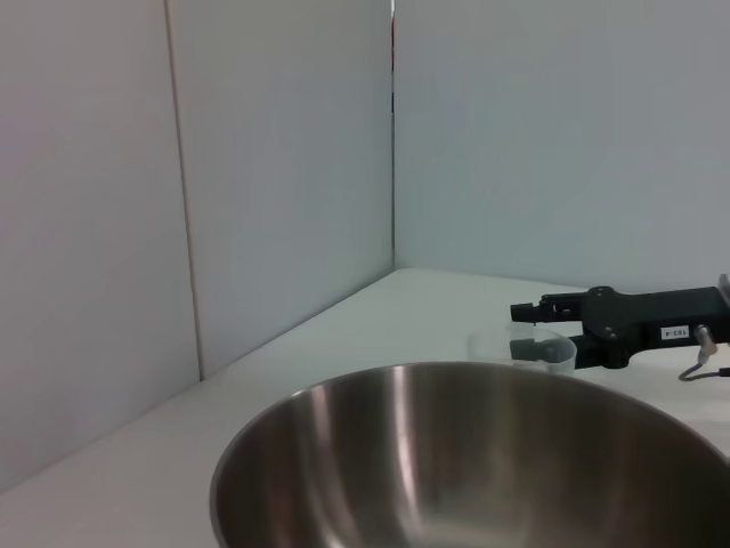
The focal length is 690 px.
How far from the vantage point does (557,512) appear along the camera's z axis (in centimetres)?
37.6

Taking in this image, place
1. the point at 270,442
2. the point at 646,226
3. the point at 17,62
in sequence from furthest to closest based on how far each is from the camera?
1. the point at 646,226
2. the point at 17,62
3. the point at 270,442

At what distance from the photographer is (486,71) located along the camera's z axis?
0.82m

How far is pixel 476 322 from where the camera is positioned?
2.373ft

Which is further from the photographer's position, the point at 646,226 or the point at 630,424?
the point at 646,226

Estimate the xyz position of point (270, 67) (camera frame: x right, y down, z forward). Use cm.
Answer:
(-7.9, -19.1, 63.8)

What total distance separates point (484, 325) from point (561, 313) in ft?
0.61

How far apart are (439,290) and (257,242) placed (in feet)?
0.89

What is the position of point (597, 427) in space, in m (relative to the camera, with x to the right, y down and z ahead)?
(0.126, 0.079, 0.368)

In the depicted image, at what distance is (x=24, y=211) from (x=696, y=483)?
398 millimetres

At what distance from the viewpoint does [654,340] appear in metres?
0.48

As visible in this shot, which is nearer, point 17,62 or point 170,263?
point 17,62

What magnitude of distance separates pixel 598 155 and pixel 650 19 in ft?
0.48

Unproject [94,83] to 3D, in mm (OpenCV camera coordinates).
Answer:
(-175, -128, 466)

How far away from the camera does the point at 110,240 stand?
1.618 feet

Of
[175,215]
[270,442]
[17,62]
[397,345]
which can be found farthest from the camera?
[397,345]

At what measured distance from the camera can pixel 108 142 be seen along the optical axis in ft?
1.58

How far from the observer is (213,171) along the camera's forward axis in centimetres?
58.3

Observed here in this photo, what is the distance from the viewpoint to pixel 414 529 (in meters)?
0.39

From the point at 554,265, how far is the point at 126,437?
1.790ft

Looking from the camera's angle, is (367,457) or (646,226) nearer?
(367,457)

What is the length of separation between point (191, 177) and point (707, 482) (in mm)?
417

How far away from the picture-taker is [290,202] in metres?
0.69
